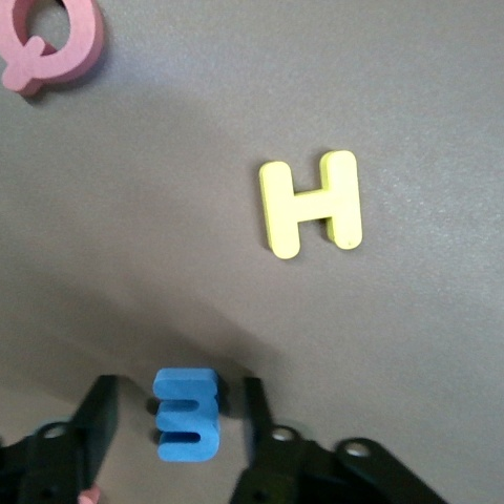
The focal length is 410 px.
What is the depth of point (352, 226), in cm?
12.9
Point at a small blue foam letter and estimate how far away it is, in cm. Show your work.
Position in the image: (184, 415)
Edge pixels: (186, 368), (186, 462)
Apparent size = 462 - 368 = 94 px
Real size ≈ 3.7 cm
Depth = focal length * real size / apparent size = 410 * 3.7 / 94 = 16.1 cm
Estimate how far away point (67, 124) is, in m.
0.134
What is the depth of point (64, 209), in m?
0.141
